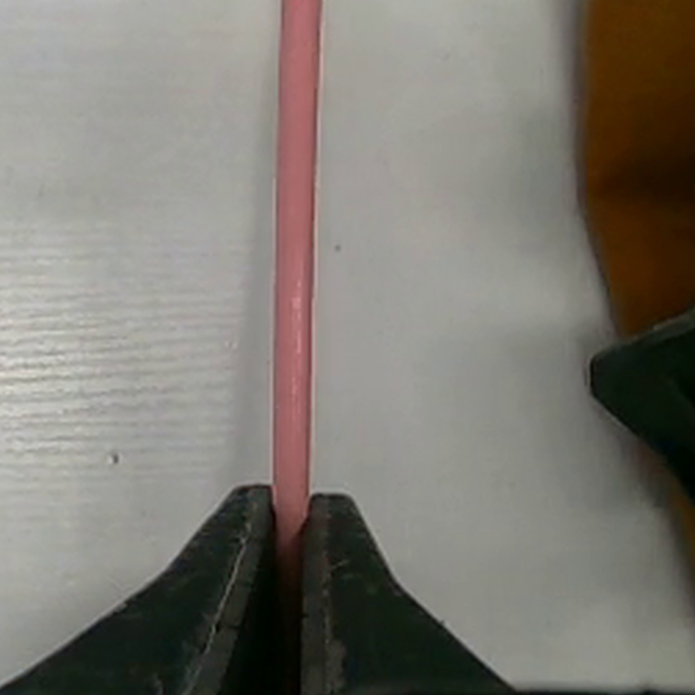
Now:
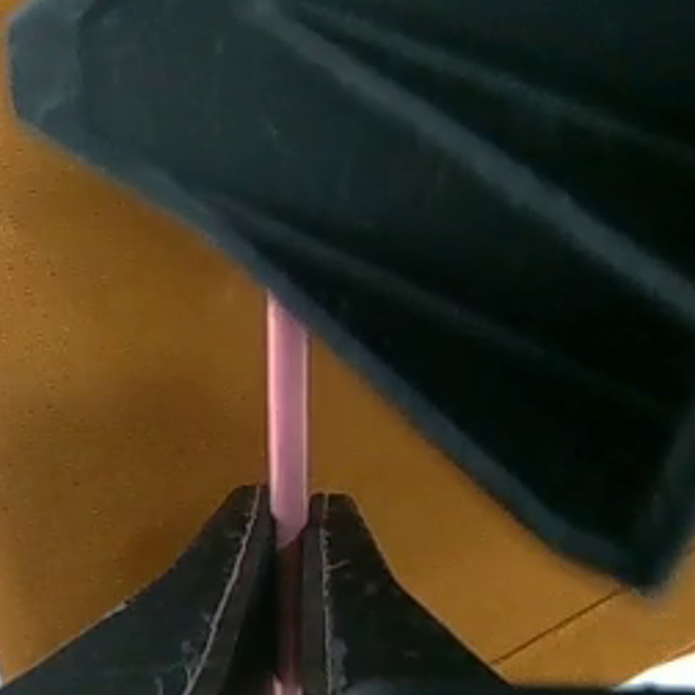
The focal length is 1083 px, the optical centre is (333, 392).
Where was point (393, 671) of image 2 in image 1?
on the gripper
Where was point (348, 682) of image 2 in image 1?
on the gripper
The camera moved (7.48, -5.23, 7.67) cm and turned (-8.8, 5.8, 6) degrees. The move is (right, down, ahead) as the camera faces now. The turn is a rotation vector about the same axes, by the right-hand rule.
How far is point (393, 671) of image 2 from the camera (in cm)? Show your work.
Same point in image 1: it moves with the camera, so can't triangulate
Depth ≈ 8.5 cm
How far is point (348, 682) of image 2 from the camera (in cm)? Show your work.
Same point in image 1: it moves with the camera, so can't triangulate
Depth ≈ 8.2 cm
